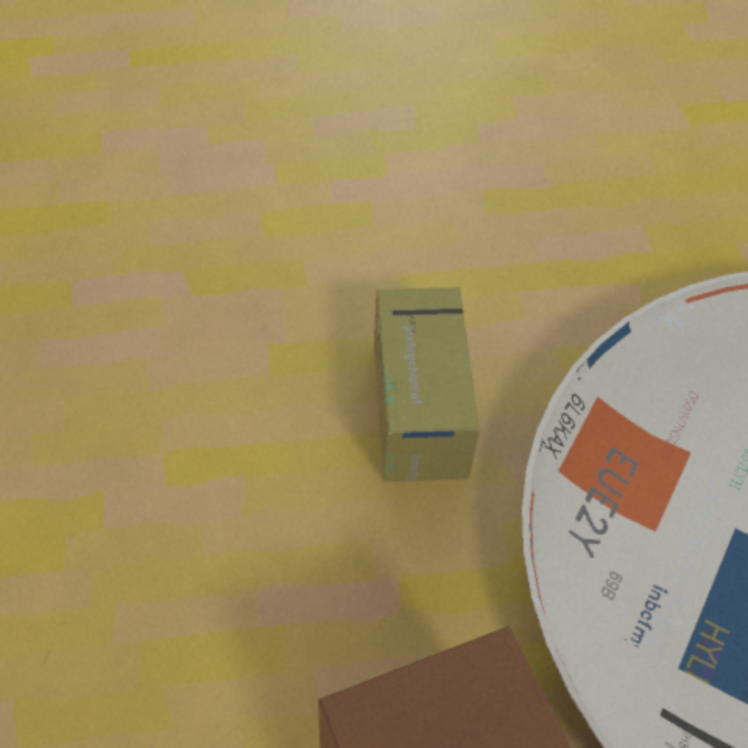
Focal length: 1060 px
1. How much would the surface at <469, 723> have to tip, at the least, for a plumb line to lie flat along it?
90 deg
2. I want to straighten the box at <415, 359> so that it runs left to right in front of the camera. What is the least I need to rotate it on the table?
87 deg
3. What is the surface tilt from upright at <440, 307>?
90 deg
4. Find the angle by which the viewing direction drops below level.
55 deg
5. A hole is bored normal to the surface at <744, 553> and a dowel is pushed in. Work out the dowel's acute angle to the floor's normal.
0 deg
